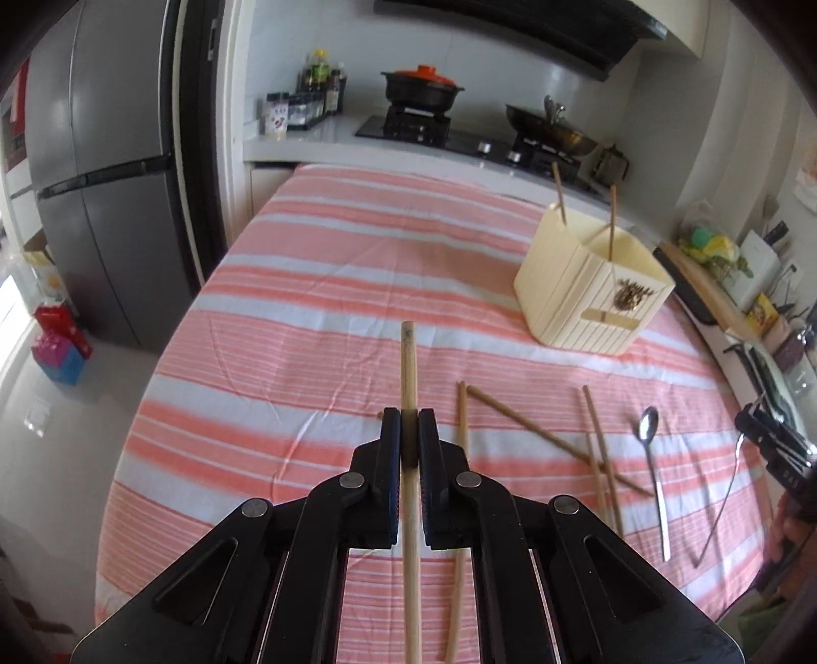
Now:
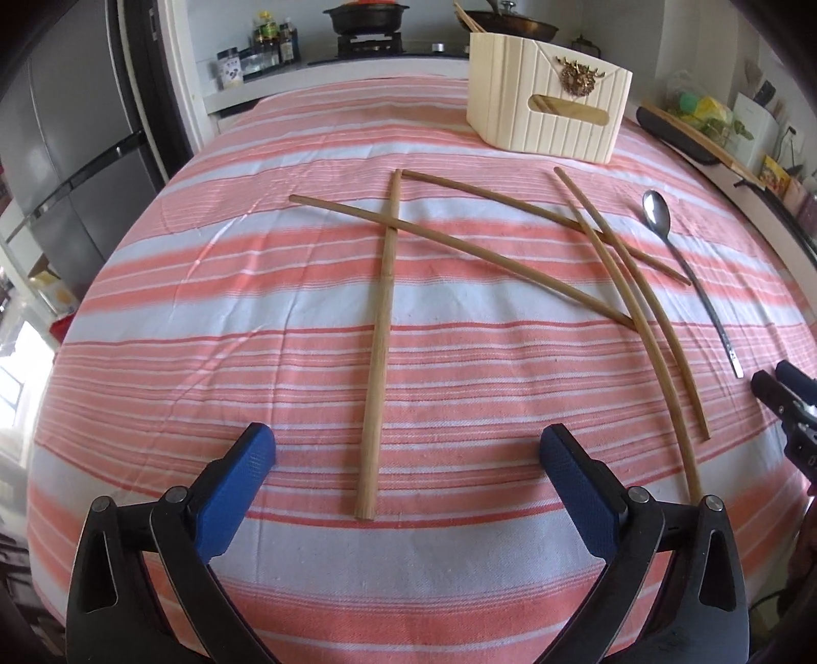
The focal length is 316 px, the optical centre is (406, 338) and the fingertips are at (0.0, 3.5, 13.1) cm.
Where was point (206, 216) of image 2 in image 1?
[276, 383]
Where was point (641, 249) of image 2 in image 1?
[625, 470]
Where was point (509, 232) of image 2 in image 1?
[542, 471]
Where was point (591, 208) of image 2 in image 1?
[600, 433]
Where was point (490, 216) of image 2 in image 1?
[531, 455]
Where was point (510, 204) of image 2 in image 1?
[545, 436]
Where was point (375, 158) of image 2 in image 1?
[439, 351]
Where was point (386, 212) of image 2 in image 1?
[458, 445]
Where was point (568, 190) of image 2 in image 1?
[588, 411]
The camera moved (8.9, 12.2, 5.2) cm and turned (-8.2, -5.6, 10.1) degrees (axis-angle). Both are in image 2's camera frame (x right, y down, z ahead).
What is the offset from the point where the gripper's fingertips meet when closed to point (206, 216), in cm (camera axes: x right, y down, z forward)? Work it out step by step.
Same point in image 1: (276, 383)
Lens distortion: too large to triangulate
Estimated depth ≈ 20.8 cm
Right of the camera ≈ -16.4 cm
Down from the camera ≈ -10.0 cm
From the fingertips = (right, down, depth) − fingertips = (-16.4, -10.0, 20.8) − (0.0, 3.5, 13.1) = (-16.4, -13.5, 7.7) cm
If I closed now, would that point be between the fingertips? no
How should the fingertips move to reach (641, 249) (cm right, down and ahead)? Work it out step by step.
Same point in image 1: (625, 470)
Lens distortion: too large to triangulate
Estimated depth ≈ 18.0 cm
Right of the camera ≈ 17.5 cm
Down from the camera ≈ -6.6 cm
From the fingertips = (right, down, depth) − fingertips = (17.5, -6.6, 18.0) − (0.0, 3.5, 13.1) = (17.5, -10.1, 4.9) cm
If I closed now, would that point be between the fingertips? no
